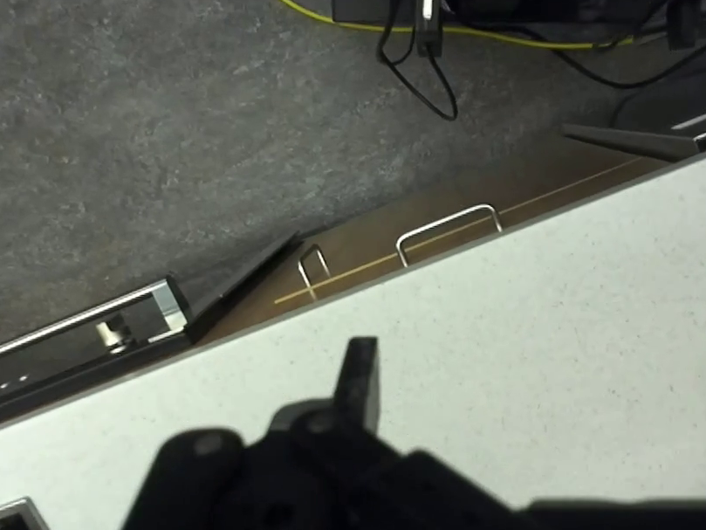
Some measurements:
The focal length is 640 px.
What is the depth value of point (x=28, y=272)?

About 67.9 inches.

Which is at less depth: point (x=65, y=240) or point (x=286, y=436)?

Point (x=286, y=436).

Who's farther from the camera here, point (x=257, y=344) or point (x=239, y=522)?

Point (x=257, y=344).

distance from camera to point (x=484, y=344)?

About 21.5 inches.

Please compute the straight-line distance between point (x=484, y=344) and point (x=65, y=240).

About 55.5 inches.

